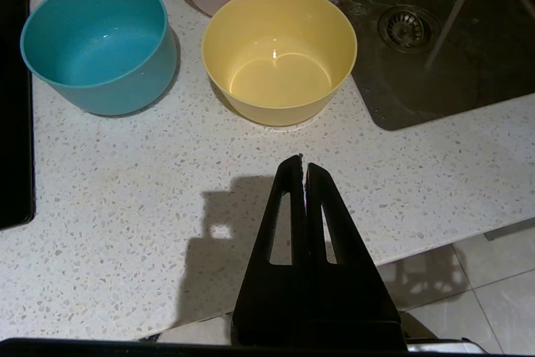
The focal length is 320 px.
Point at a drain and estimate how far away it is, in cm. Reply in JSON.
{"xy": [408, 24], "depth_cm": 32.3}
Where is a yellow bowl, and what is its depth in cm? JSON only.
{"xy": [280, 42], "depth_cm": 31.1}
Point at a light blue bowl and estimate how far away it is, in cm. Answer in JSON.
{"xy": [97, 43], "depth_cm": 31.2}
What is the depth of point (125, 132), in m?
0.294
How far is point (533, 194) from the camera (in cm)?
26.0
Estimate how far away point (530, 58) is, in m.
0.306
